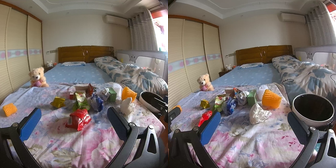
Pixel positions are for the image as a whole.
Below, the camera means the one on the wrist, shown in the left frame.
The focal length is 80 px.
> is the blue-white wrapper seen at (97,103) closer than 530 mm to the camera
yes
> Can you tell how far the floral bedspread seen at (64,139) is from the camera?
That's 190 mm.
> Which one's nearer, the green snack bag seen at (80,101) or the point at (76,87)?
The green snack bag seen at (80,101), by the look of it.
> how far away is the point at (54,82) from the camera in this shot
Depth: 842 mm.
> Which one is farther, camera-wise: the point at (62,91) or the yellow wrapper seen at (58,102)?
The farther one is the point at (62,91).
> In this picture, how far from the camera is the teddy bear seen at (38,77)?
It's 562 mm away.
